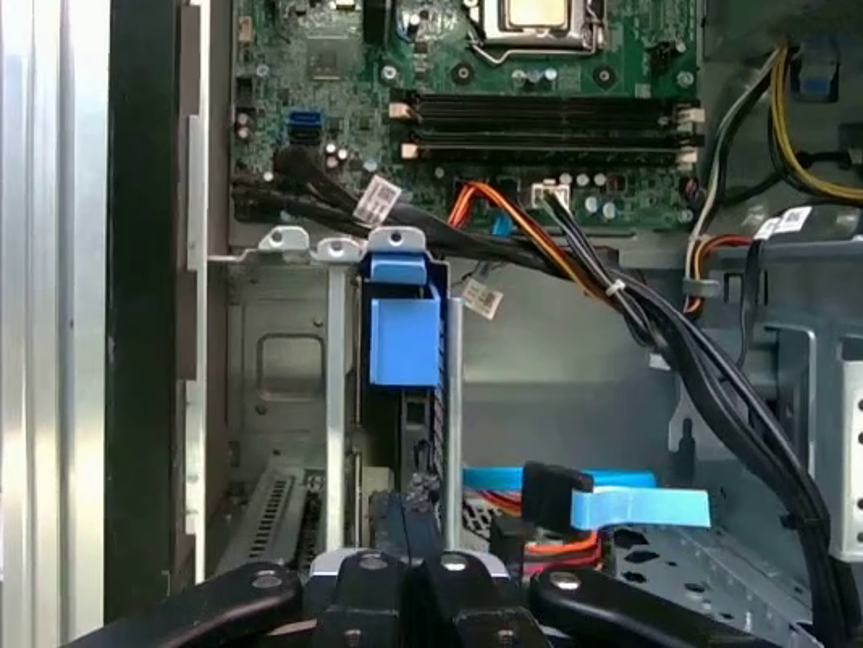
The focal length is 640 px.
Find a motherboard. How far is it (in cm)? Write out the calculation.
Pixel: (446, 29)
Edge pixels: (238, 51), (697, 51)
Apparent size = 697 - 238 = 459 px
Physical size ≈ 24.5 cm
Distance = focal length · physical size / apparent size = 640 · 24.5 / 459 = 34.2 cm
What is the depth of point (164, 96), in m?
0.18
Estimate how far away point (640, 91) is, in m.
0.34
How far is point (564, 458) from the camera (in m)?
0.35
